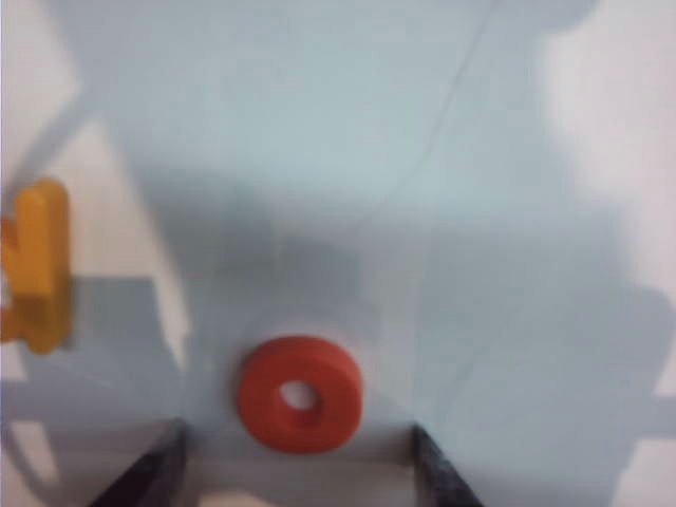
Which is nearer to the camera, would you say: pixel [565, 488] or pixel [317, 78]? Answer: pixel [317, 78]
Estimate, in the real 3D scene, the distance from pixel [32, 275] to pixel [317, 78]. Answer: 5.7 cm
Judging from the image, how far is pixel [282, 416] from pixel [201, 364]? Answer: 1.8 cm
Between pixel [565, 488] and pixel [563, 94], how far is it? Answer: 8.1 cm
please estimate depth for pixel [563, 94] Answer: 6.8 cm
Depth of pixel [614, 148] from the viewer? Answer: 7.1 cm
How far does pixel [282, 416] lie from the point of view of this shot? Answer: 9.2 cm
